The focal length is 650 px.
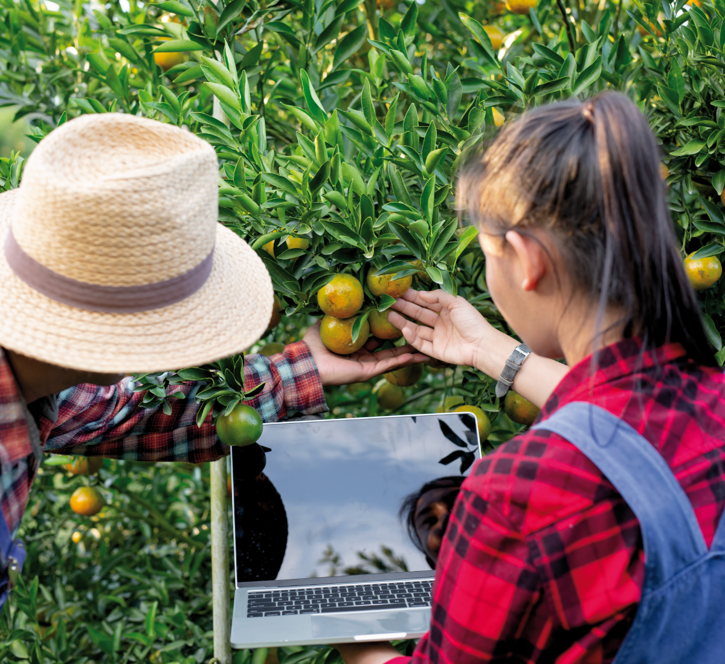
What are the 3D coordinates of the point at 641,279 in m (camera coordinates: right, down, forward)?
(0.30, -0.06, 0.71)

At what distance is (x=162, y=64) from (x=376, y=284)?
101 cm

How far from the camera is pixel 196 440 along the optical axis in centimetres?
133

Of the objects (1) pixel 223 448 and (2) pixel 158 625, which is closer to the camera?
(1) pixel 223 448

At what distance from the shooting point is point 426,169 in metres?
1.19

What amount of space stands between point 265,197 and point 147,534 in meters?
1.34

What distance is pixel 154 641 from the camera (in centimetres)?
189

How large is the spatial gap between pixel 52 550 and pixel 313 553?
1.36 m

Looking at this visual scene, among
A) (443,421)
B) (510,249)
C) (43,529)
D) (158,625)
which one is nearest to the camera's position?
(510,249)

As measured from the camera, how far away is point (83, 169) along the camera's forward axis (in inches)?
31.9

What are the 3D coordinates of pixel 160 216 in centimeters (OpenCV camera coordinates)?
(-25, -14, 80)

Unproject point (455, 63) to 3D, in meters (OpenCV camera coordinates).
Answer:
(0.28, -0.81, 1.98)

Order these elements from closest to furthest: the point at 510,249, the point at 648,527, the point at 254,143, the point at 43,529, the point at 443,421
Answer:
the point at 648,527 → the point at 510,249 → the point at 254,143 → the point at 443,421 → the point at 43,529

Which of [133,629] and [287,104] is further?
[133,629]

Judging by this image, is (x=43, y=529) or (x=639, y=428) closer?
(x=639, y=428)

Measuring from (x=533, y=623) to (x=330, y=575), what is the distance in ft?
2.24

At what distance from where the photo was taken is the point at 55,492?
2143mm

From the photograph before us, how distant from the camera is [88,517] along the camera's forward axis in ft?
6.97

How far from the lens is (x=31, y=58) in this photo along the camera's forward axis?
196 cm

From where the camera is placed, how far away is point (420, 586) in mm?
1300

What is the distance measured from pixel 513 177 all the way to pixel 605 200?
115mm

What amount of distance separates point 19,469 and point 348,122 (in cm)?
134

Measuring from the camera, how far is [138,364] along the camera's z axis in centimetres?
81
